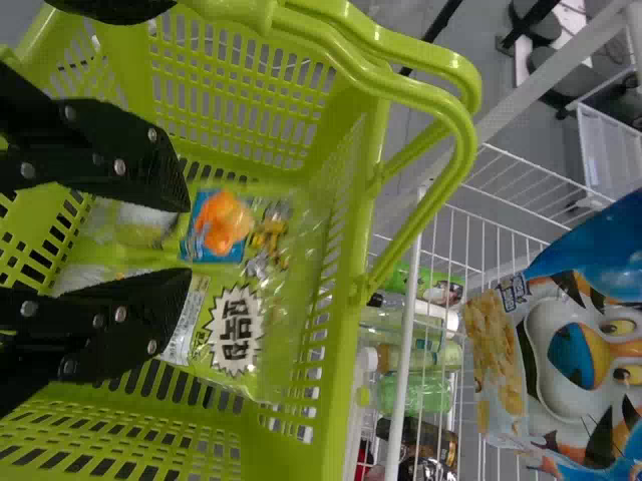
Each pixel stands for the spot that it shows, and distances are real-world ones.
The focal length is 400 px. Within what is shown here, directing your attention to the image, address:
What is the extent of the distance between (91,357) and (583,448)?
1.235 feet

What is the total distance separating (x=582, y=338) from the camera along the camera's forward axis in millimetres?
342

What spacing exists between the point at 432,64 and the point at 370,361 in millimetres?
592

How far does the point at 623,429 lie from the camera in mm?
305

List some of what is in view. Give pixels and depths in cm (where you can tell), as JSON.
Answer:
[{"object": "blue cereal pouch", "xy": [577, 341], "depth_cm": 34.4}, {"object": "green basket", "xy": [351, 352]}, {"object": "yellow-green snack bag", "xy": [232, 327]}]

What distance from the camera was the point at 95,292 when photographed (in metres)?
0.139

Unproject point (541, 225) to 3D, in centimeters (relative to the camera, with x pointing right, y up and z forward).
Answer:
(89.8, 5.1, 163.7)

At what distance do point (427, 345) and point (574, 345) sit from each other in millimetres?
340

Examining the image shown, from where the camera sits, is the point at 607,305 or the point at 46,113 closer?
the point at 46,113

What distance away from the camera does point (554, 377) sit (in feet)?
1.150

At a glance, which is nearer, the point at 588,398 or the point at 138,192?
the point at 138,192

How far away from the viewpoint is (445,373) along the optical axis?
0.682 metres

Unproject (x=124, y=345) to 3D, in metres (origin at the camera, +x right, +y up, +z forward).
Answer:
(-0.070, -0.038, 0.137)

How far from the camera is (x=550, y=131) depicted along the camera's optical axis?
71.83 inches

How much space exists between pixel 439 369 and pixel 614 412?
1.232 feet

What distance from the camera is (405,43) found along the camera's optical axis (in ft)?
0.456

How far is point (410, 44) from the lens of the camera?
0.140 m
